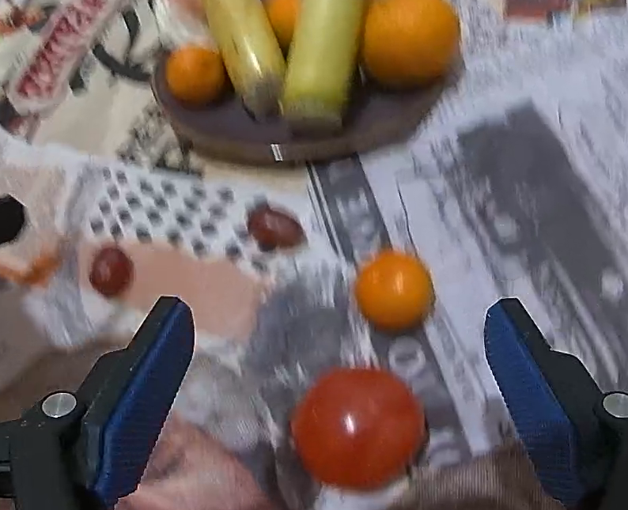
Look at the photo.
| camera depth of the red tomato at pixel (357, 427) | 16.0 cm |
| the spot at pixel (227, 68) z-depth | 26.8 cm |
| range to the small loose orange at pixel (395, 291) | 20.0 cm |
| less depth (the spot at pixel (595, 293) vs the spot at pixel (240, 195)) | the spot at pixel (595, 293) |
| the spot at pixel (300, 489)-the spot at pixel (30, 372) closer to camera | the spot at pixel (300, 489) |
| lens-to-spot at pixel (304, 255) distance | 23.6 cm |
